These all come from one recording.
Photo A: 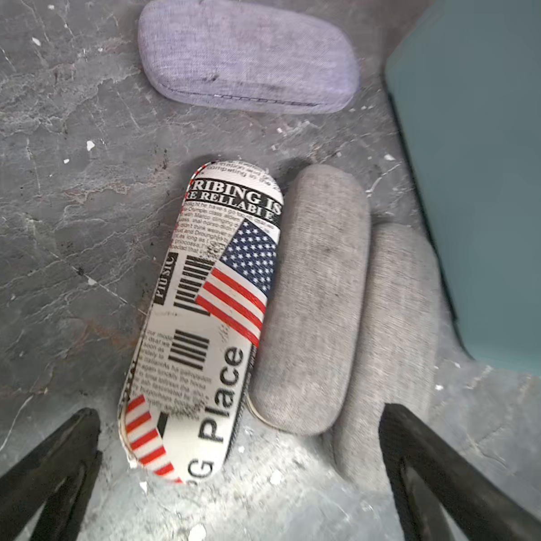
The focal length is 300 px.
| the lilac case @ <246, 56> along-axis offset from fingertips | 16.2 centimeters |
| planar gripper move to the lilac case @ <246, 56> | right: 0.3 centimeters, then up: 10.9 centimeters |
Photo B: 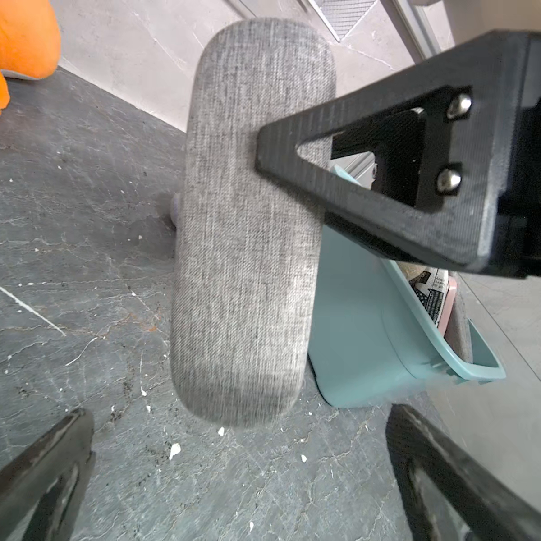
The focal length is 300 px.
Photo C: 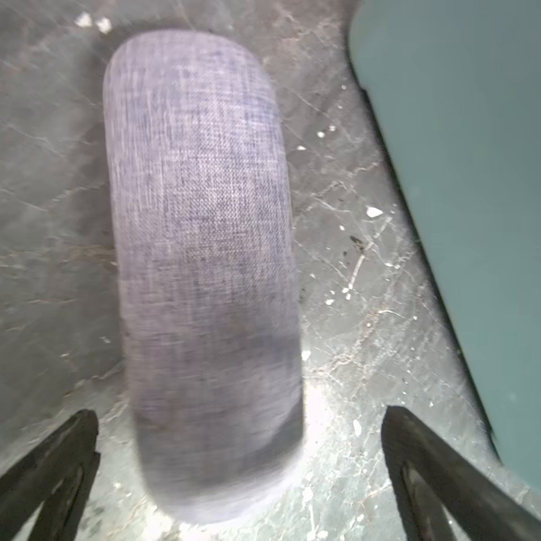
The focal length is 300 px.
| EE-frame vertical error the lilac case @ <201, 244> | up: 5.0 centimeters |
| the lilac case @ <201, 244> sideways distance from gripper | left: 1.2 centimeters |
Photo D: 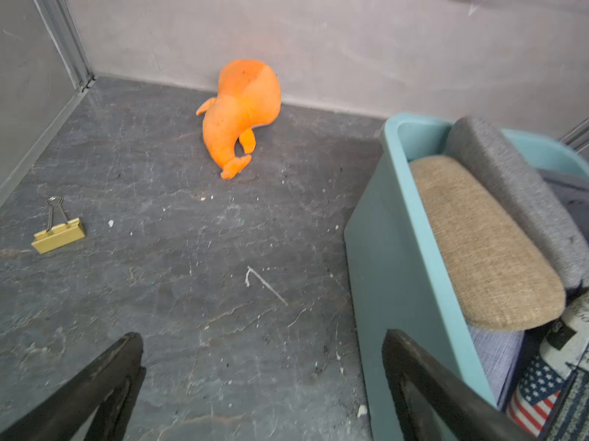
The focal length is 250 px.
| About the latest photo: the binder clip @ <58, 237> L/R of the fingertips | left |
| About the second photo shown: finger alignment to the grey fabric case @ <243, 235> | right: 0.0 centimeters, then up: 4.3 centimeters |
